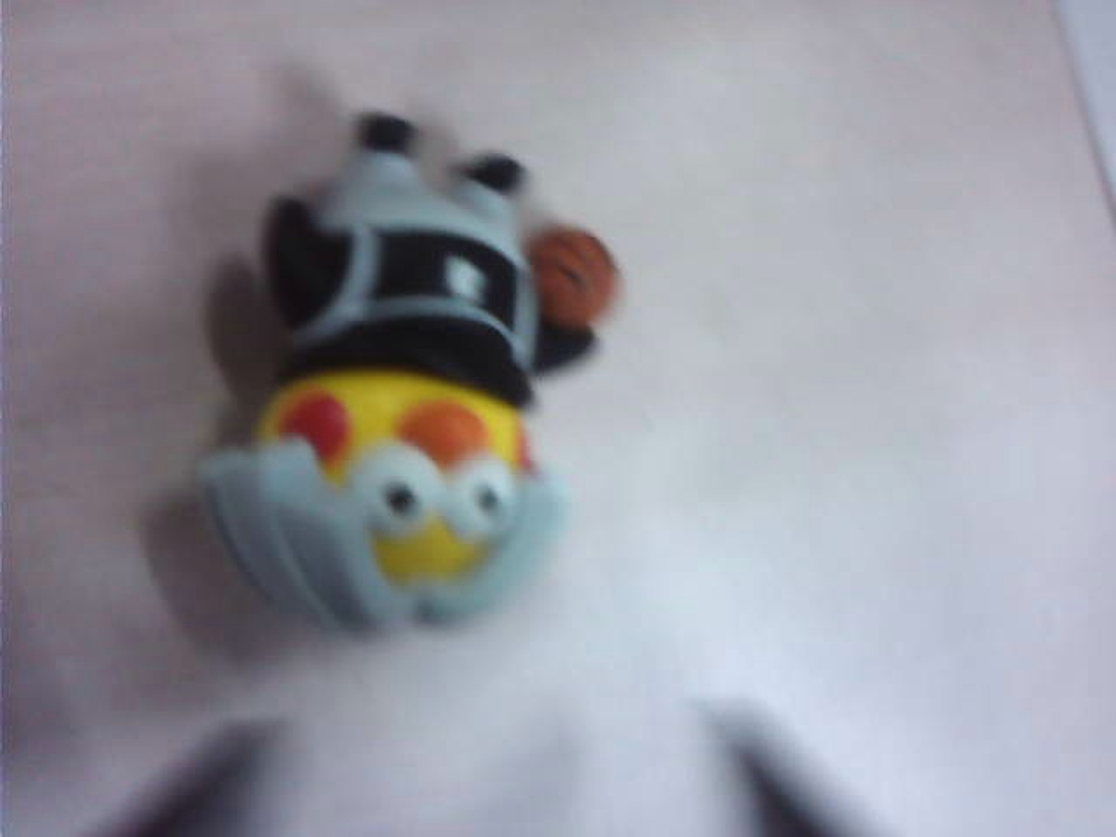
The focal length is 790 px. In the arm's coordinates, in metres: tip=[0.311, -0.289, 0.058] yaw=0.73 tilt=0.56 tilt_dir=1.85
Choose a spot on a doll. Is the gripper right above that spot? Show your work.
Doll: at (410, 438)
Going straight down, the gripper lands at: (464, 665)
Offset right in the picture ≈ -0.012 m
Offset up in the picture ≈ 0.036 m
Picture right, in the arm's axes = (cos(yaw), sin(yaw)) = (cos(0.73), sin(0.73)) = (0.745, 0.667)
Picture up, in the arm's axes = (-sin(yaw), cos(yaw)) = (-0.667, 0.745)
Move = offset right · picture right + offset up · picture up = -0.012 · (0.745, 0.667) + 0.036 · (-0.667, 0.745) = (-0.033, 0.019) m
Target = tip + move = (0.311, -0.289) + (-0.033, 0.019) = (0.278, -0.270) m
Length of the move = √((-0.033)² + 0.019²) = 0.038 m
Lined up (within 0.02 m)? 0.038 ≥ 0.02, so no
